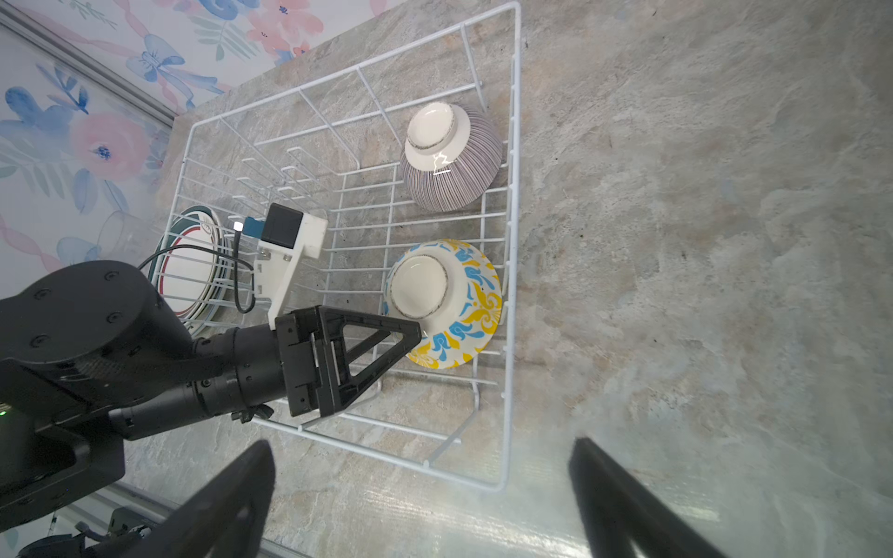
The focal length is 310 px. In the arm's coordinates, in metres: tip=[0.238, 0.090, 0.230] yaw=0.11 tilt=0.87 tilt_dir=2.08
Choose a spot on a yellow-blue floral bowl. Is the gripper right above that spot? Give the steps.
Yellow-blue floral bowl: pixel (442, 285)
Spot straight below the gripper: (520, 409)
Gap right in the picture ≈ -0.036 m
Gap up in the picture ≈ 0.087 m
Picture right, in the arm's axes = (cos(yaw), sin(yaw)) = (cos(0.11), sin(0.11)) = (0.994, 0.110)
Picture up, in the arm's axes = (-sin(yaw), cos(yaw)) = (-0.110, 0.994)
Move = gap right · picture right + gap up · picture up = -0.036 · (0.994, 0.110) + 0.087 · (-0.110, 0.994) = (-0.045, 0.083) m
Target = tip + move = (0.238, 0.090) + (-0.045, 0.083) = (0.193, 0.173) m
Length of the move = √((-0.045)² + 0.083²) = 0.094 m
Lined up (within 0.02 m)? 0.094 ≥ 0.02, so no
